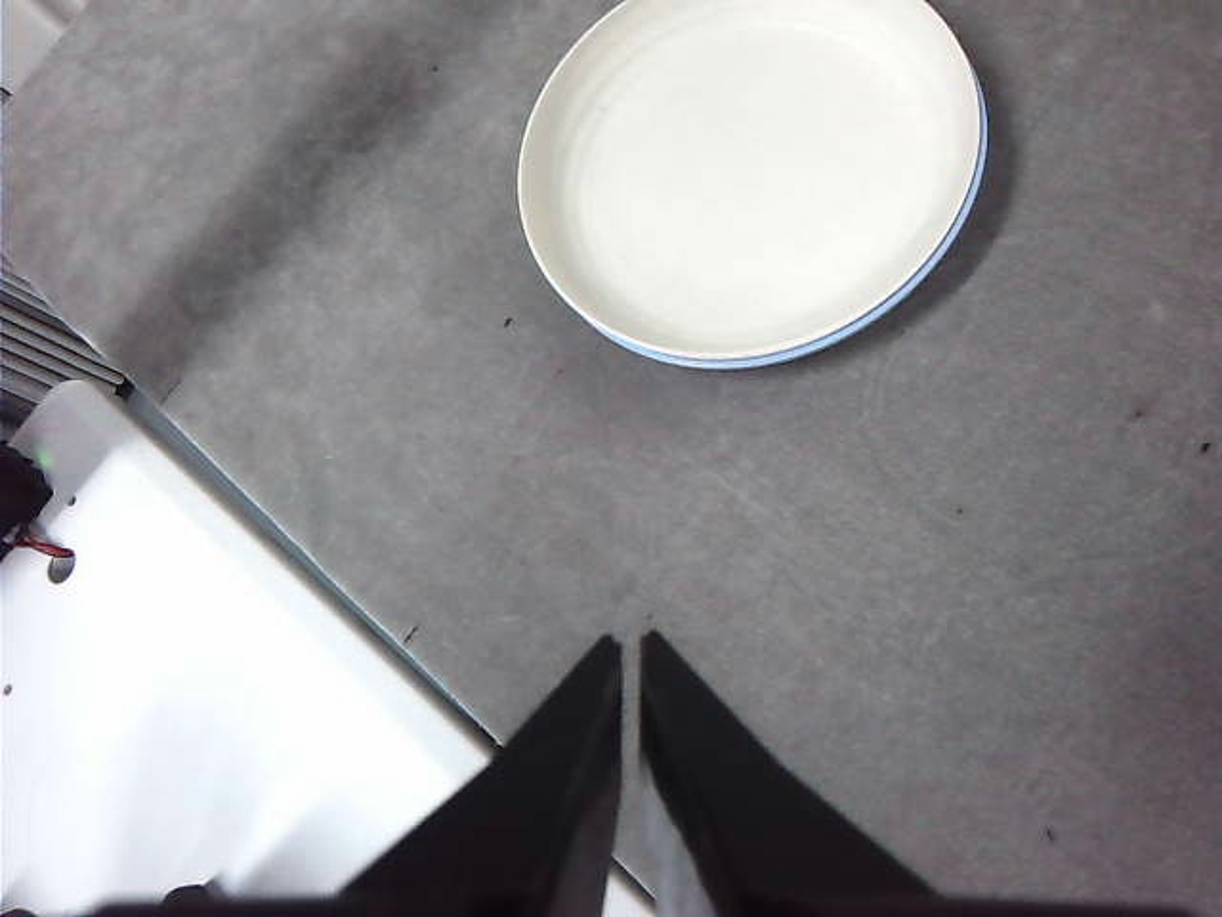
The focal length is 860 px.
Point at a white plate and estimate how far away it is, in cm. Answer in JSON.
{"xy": [749, 172], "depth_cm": 40.5}
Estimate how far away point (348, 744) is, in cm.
38.2
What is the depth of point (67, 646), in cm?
45.1
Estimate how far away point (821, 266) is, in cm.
37.5
